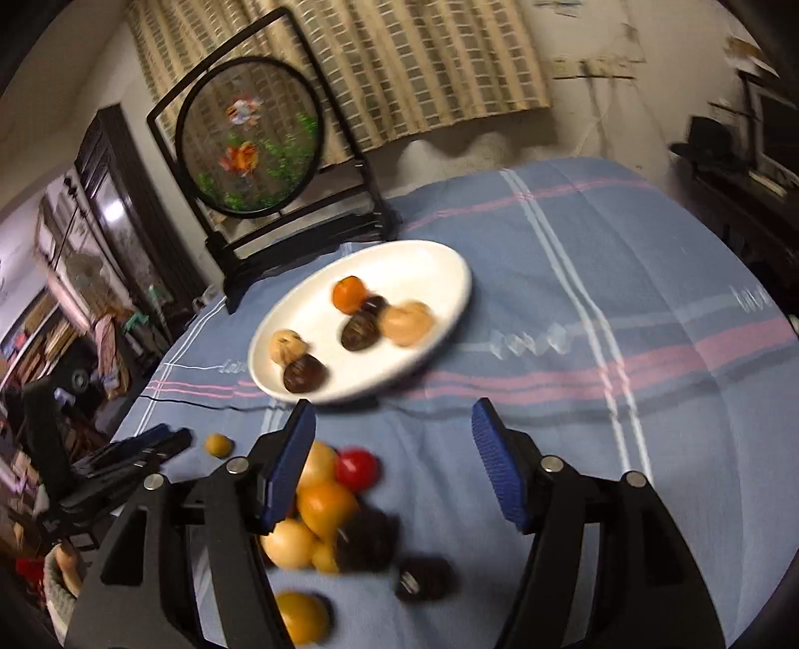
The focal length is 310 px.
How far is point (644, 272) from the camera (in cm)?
21.5
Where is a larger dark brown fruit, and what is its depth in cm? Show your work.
Pixel: (303, 375)
Endpoints: (285, 387), (322, 364)
Size in pixels = √((322 − 285)² + (387 − 364)²) = 44 px
True size ≈ 4.1 cm
Depth = focal length × true size ÷ size in pixels = 310 × 4.1 ÷ 44 = 28.9 cm
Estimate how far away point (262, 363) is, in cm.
31.6
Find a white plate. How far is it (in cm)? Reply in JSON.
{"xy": [400, 271], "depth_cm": 37.7}
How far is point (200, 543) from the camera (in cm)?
17.8
